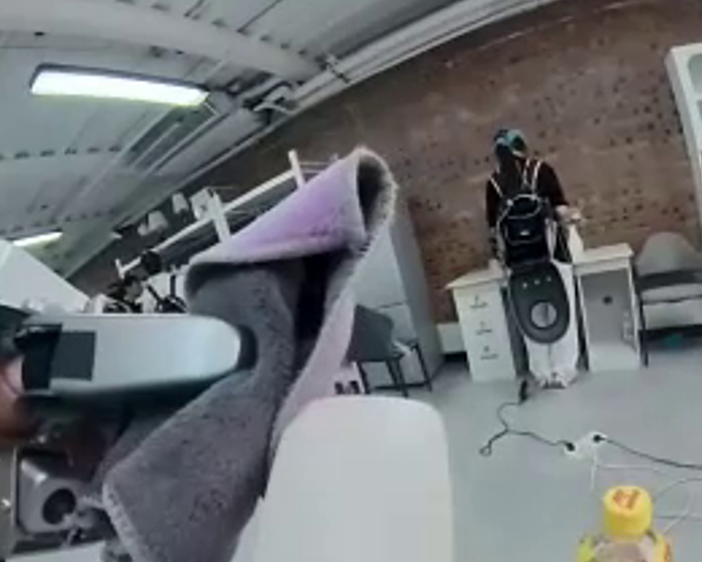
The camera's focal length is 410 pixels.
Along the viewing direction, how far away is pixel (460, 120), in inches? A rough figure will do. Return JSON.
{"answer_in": 124}
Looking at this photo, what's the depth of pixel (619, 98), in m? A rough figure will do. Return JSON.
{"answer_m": 2.56}
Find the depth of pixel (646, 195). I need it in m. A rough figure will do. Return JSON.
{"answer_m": 2.57}
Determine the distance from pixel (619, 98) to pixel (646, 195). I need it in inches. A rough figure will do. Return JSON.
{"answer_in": 28}
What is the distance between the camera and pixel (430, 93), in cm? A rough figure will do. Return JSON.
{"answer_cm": 324}
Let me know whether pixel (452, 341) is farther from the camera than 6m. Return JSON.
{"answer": false}
